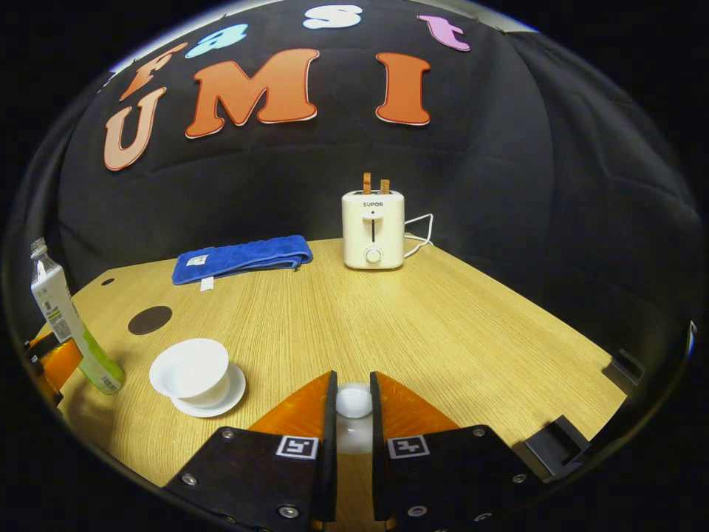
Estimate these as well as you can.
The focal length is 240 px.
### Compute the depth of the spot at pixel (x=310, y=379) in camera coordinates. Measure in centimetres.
20.3

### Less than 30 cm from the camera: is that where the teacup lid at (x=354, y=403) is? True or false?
true

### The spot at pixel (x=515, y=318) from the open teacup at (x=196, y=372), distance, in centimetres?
39.6

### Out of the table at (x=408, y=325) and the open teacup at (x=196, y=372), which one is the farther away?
table

